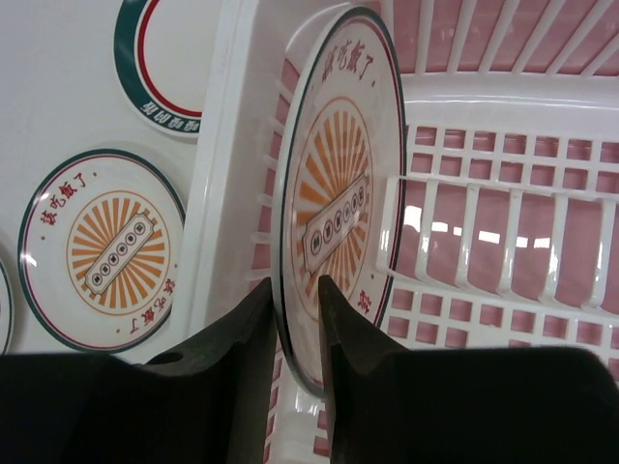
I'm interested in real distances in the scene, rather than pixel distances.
point [514, 67] / point [584, 274] distance ... 14.0 cm
point [531, 249] / point [464, 88] distance ... 11.8 cm
point [103, 136] / point [132, 217] distance ... 8.4 cm
farther of point [584, 274] and point [103, 136] ... Point [103, 136]
camera range to point [270, 158] ... 19.5 cm
